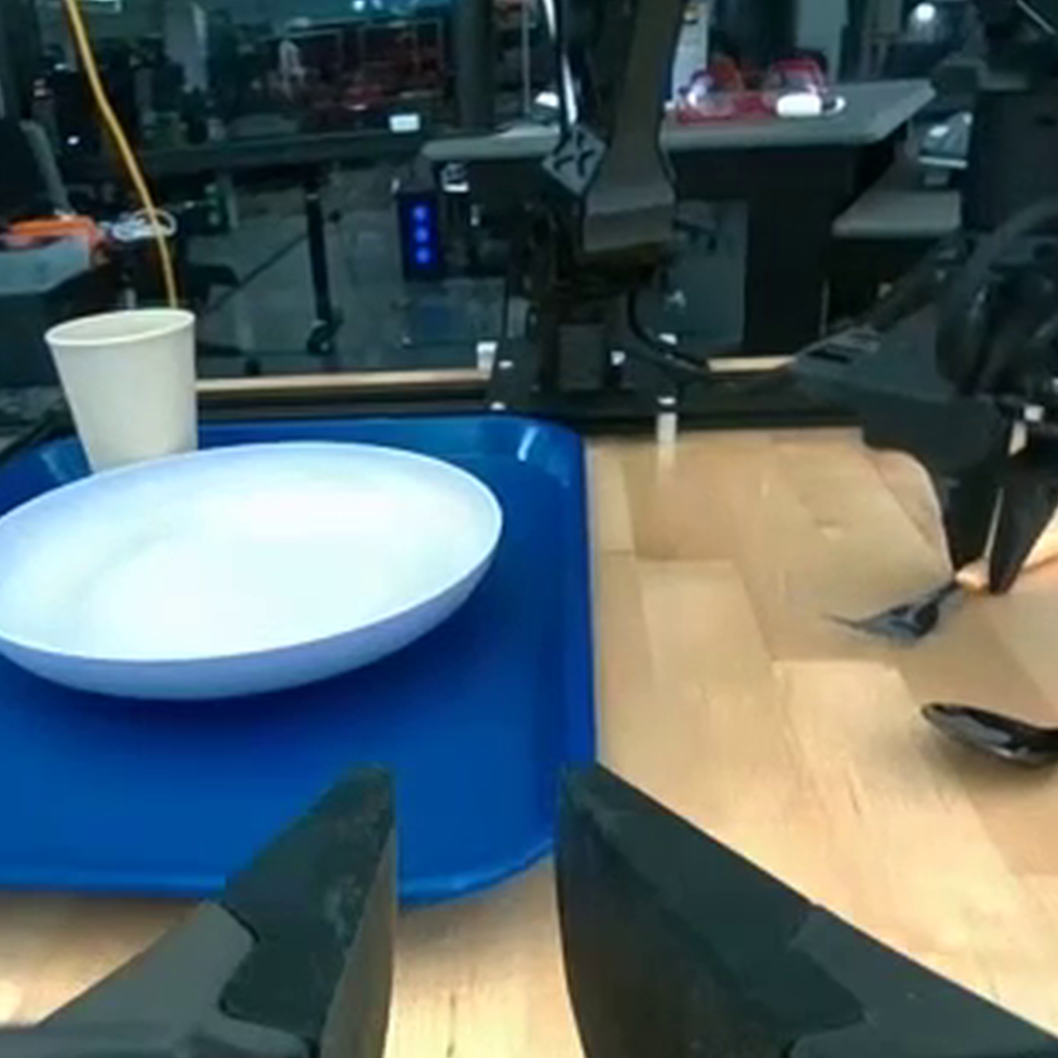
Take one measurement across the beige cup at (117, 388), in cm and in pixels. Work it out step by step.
True size ≈ 7.0 cm
Edge pixels: (69, 399), (192, 372)
Size in pixels = √((192 − 69)² + (399 − 372)²) = 126 px
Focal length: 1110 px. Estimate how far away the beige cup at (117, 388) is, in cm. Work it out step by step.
Distance from the camera = focal length × true size / size in pixels = 1110 × 7.0 / 126 = 61.7 cm
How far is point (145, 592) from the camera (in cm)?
53.4
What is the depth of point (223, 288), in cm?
362.0
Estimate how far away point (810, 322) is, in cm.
115.0
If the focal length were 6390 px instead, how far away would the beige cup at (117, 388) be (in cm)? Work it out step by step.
Distance from the camera = focal length × true size / size in pixels = 6390 × 7.0 / 126 = 355.0 cm
